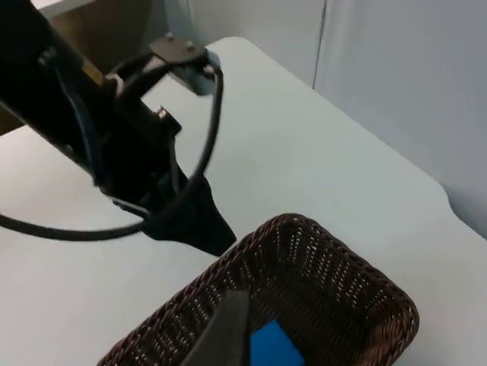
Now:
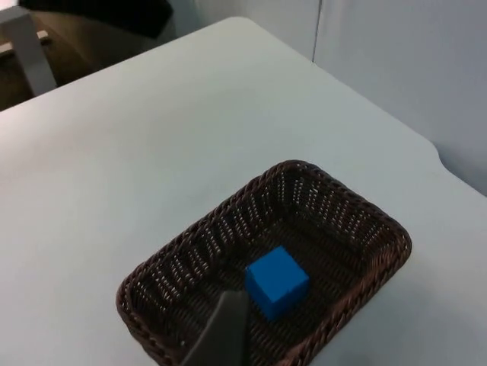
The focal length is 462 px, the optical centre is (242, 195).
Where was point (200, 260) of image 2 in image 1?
[186, 330]
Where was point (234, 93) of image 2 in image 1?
[229, 125]
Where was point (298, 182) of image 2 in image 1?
[295, 237]
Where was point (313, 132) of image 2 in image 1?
[313, 171]
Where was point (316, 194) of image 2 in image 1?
[314, 251]
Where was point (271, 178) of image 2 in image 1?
[265, 234]
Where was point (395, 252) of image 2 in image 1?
[400, 328]
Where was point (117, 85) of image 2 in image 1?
hidden
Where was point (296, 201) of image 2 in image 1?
[293, 257]
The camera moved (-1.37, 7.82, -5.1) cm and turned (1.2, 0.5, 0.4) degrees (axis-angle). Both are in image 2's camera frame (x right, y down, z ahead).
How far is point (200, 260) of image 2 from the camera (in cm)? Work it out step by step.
Same point in image 1: (186, 330)
Lens distortion: small
Without the rotation = (186, 330) rotated by (-1.2, -0.5, -0.4) degrees = (183, 341)
Disparity in y = 341 - 260 = 81 px
Pixels from centre = 341 - 195 = 146 px
Depth = (focal length · move down - pixels from centre · move ahead) / disparity = (462 · 7.82 - 146 · (-5.1)) / 81 = (3612.84 - (-744.6)) / 81 = 4357.44 / 81 = 53.8 cm
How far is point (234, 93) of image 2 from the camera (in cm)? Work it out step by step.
Same point in image 1: (229, 125)
Lens distortion: small
Without the rotation = (229, 125) rotated by (-1.2, -0.5, -0.4) degrees = (225, 135)
Disparity in y = 135 - 93 = 42 px
Pixels from centre = 135 - 195 = -60 px
Depth = (focal length · move down - pixels from centre · move ahead) / disparity = (462 · 7.82 - (-60) · (-5.1)) / 42 = (3612.84 - 306) / 42 = 3306.84 / 42 = 78.7 cm
